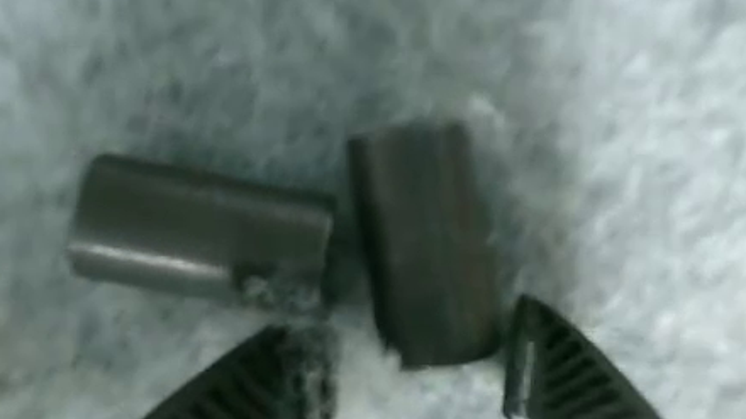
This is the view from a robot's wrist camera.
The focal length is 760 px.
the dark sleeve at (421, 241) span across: 18 mm
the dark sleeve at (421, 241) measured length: 34 mm
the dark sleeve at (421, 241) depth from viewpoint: 105 mm
